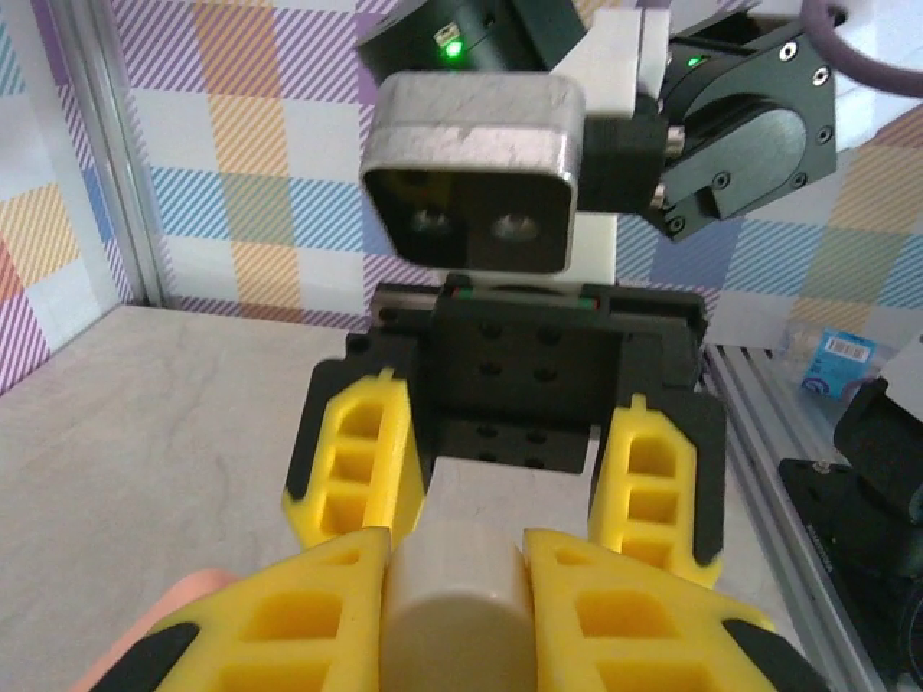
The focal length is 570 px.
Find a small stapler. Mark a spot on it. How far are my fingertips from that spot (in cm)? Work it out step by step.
Where the fingertips would meet: at (458, 562), depth ~ 9.3 cm
Small stapler: at (450, 606), depth ~ 6.9 cm
Ahead = object depth - fingertip depth = 6.9 - 9.3 = -2.4 cm
Right of the fingertips ~ -0.1 cm
Down from the fingertips ~ -0.4 cm
Distance = sqrt(ahead**2 + right**2 + down**2) = sqrt((-2.4)**2 + (-0.1)**2 + (-0.4)**2) = 2.4 cm
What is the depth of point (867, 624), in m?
0.389
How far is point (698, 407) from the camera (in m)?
0.133
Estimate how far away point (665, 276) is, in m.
0.678
